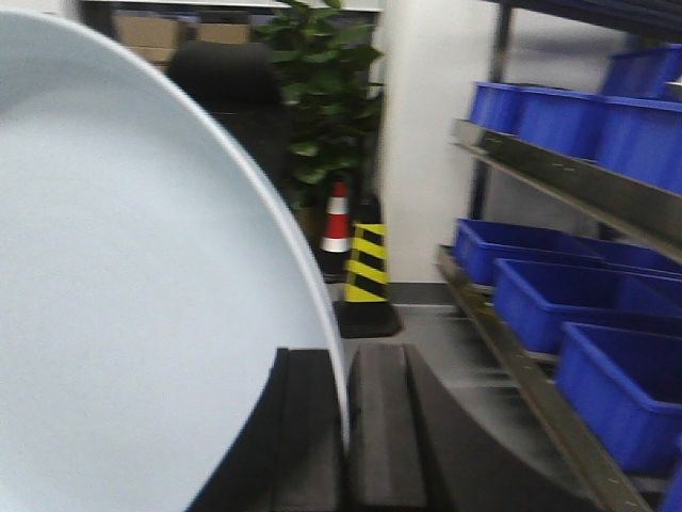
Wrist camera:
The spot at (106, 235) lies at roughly 0.14 m from the camera.
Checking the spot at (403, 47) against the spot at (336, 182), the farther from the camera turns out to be the spot at (336, 182).
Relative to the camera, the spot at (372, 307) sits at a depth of 2.21 m.
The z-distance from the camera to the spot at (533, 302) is 1.51 m.
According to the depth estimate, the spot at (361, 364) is 0.10 m from the camera.
